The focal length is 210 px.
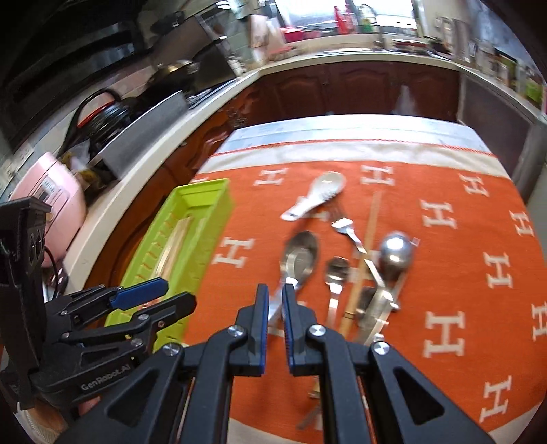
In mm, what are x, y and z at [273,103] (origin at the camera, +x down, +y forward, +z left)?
(-734, 1004, 6)

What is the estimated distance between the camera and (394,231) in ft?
0.710

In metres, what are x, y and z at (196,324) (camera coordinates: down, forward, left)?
(0.107, 0.222, 0.093)

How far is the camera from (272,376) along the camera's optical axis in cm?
16.5

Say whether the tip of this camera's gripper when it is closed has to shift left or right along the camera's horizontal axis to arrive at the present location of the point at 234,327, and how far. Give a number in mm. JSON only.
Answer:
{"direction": "left", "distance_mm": 18}

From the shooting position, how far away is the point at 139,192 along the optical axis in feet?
1.291

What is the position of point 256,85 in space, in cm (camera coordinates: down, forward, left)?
(-75.7, 85.7, 9.2)

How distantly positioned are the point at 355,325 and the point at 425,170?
0.857 feet

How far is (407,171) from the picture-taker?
0.263 meters

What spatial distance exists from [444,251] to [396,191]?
4.30 inches

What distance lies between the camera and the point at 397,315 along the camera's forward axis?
0.537ft

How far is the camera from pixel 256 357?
69 mm

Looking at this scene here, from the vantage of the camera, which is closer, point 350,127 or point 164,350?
point 164,350

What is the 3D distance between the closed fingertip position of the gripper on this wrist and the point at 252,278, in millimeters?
114

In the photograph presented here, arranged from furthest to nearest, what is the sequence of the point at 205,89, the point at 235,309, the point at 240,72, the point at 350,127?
the point at 240,72, the point at 205,89, the point at 350,127, the point at 235,309

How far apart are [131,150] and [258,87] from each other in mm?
799

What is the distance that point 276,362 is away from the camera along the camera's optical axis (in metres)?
0.173

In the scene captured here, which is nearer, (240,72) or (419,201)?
(419,201)

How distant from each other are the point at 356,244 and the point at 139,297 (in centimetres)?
22.9

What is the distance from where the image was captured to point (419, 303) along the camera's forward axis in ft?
0.528

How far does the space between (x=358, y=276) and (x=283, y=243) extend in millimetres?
99

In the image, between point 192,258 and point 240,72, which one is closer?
point 192,258

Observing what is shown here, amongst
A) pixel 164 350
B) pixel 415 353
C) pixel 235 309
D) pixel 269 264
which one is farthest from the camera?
pixel 269 264

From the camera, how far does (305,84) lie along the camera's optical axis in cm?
87.0

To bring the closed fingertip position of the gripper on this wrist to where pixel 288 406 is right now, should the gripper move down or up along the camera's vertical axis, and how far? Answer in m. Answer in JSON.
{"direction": "down", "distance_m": 0.119}

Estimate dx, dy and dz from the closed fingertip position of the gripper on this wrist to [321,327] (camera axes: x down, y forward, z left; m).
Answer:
(0.003, -0.048, -0.019)

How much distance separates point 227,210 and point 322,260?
161mm
